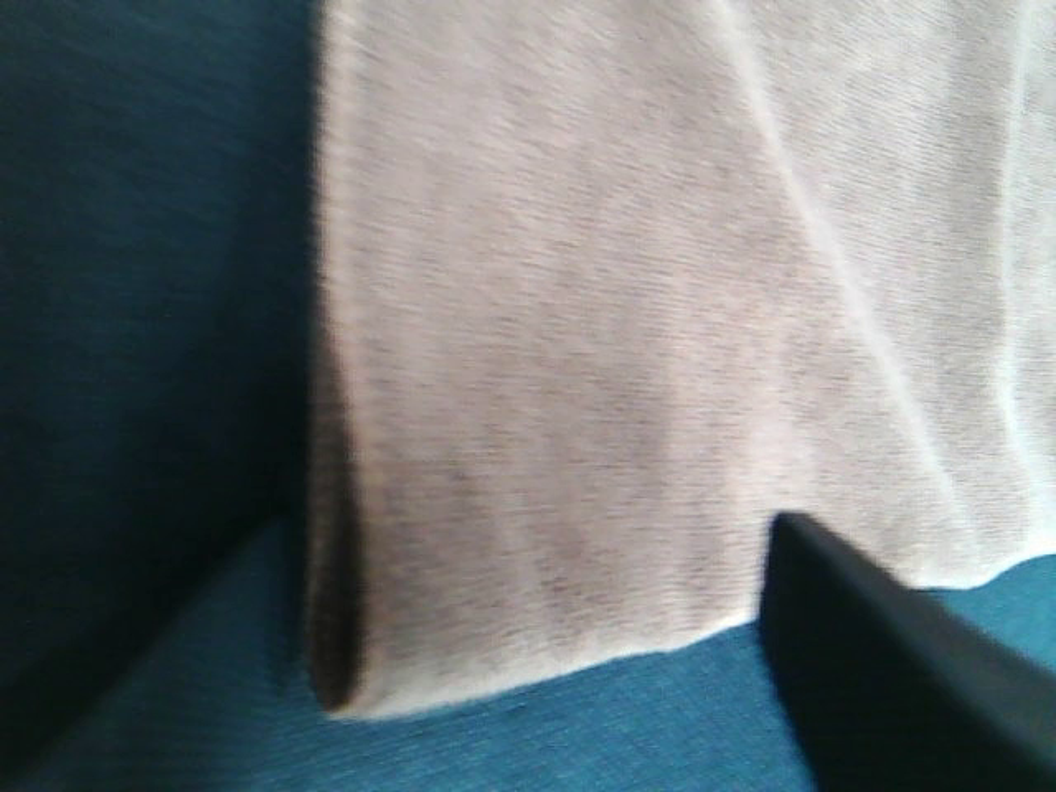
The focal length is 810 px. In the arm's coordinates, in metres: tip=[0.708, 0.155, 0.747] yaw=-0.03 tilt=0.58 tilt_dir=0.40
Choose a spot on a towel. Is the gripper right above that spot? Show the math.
Towel: pixel (680, 271)
Where the gripper would land: (486, 548)
Offset right in the image ≈ 0.047 m
Offset up in the image ≈ 0.044 m
Image right, in the arm's axes = (cos(yaw), sin(yaw)) = (cos(-0.03), sin(-0.03)) = (1.000, -0.030)
Image up, in the arm's axes = (-sin(yaw), cos(yaw)) = (0.030, 1.000)
Move = offset right * image right + offset up * image up = 0.047 * (1.000, -0.030) + 0.044 * (0.030, 1.000) = (0.048, 0.043) m
Target = tip + move = (0.708, 0.155) + (0.048, 0.043) = (0.756, 0.198) m
Distance to move = sqrt(0.048^2 + 0.043^2) = 0.064 m
Lined up (within 0.02 m)? 0.064 >= 0.02, so no
